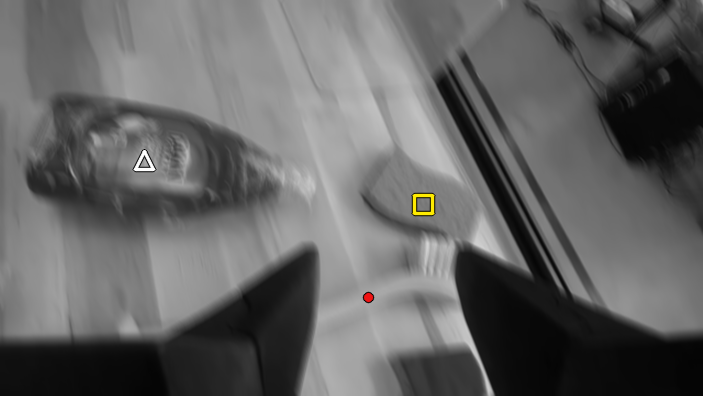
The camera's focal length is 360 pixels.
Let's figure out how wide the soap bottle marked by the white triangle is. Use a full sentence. To fit around the soap bottle marked by the white triangle, the fingers should spread 2.8 inches.
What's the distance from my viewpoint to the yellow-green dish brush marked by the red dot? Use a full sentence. The camera sees the yellow-green dish brush marked by the red dot at a depth of 10.1 inches.
